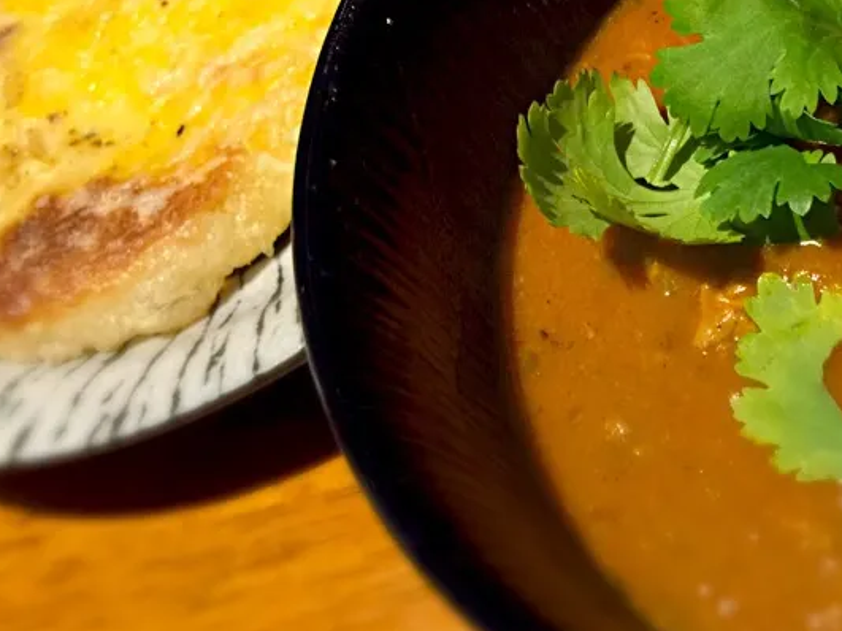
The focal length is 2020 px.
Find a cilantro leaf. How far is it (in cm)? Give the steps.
Location: (600, 170)
Edges: (527, 113), (736, 241)
Span in the image = sqrt((736 - 527)**2 + (241 - 113)**2) = 245 px
Physical span ~ 3.0 cm
Distance = focal length * physical span / span in the image = 2020 * 3.0 / 245 = 24.7 cm
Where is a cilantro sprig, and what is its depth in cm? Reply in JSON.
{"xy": [804, 156], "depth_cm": 23.3}
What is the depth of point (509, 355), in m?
0.242
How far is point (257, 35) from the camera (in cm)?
30.3
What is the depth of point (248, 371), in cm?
26.1
